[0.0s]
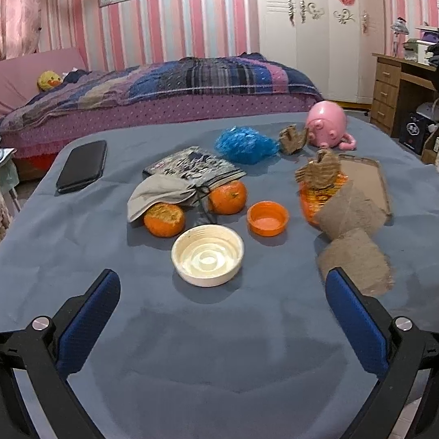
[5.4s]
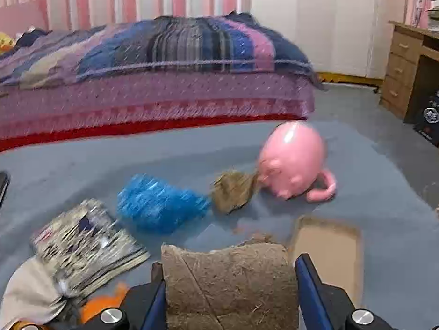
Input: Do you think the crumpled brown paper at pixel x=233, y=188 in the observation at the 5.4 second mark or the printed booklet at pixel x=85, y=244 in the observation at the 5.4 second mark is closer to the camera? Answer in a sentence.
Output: The nearer one is the printed booklet.
